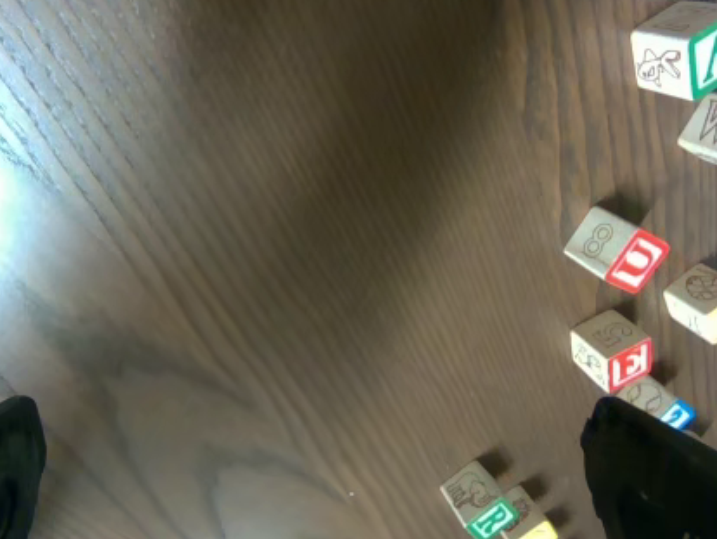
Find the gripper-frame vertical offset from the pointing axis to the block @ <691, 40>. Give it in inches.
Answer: 1.6 in up
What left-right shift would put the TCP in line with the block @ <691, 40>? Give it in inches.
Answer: 6.3 in to the right
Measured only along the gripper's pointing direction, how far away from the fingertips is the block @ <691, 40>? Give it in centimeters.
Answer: 17.3 cm
